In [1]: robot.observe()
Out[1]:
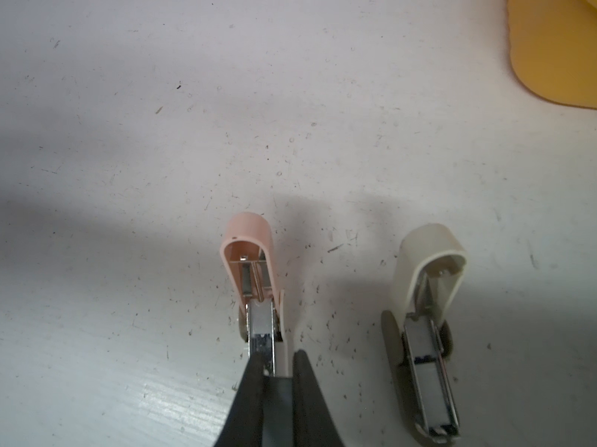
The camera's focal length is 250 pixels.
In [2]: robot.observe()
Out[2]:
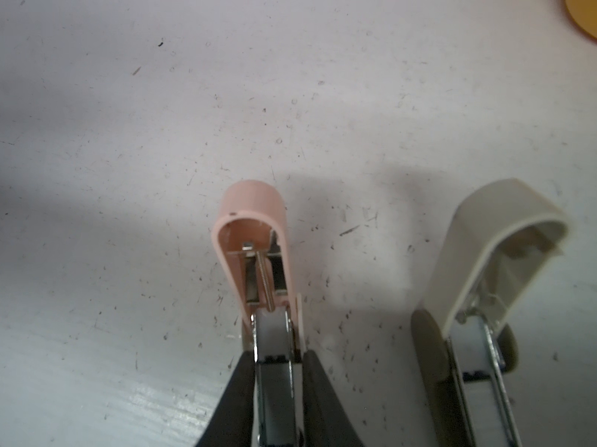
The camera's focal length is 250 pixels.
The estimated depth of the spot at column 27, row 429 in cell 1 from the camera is 15 cm.
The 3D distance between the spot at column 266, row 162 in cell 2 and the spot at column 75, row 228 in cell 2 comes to 12 cm.
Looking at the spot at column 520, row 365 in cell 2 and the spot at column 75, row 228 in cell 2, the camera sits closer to the spot at column 520, row 365 in cell 2.
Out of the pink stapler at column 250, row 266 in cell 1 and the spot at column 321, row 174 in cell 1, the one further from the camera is the spot at column 321, row 174 in cell 1.
